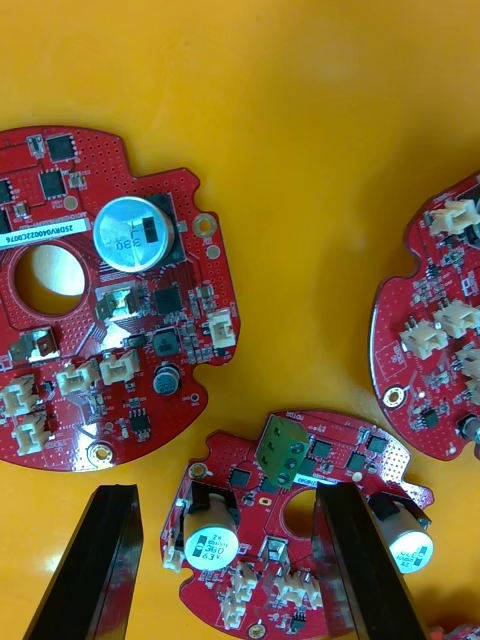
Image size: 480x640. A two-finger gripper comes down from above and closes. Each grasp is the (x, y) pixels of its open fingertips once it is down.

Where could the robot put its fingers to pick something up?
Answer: [[137, 491], [275, 543]]

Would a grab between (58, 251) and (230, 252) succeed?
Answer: Yes

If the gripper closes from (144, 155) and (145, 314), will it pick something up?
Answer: Yes

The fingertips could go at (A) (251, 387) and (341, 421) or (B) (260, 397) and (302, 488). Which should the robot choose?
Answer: B

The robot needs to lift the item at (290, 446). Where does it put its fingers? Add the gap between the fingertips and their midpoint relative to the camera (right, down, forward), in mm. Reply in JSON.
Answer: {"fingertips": [[232, 430], [323, 459]], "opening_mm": 32, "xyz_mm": [15, 42, 122]}

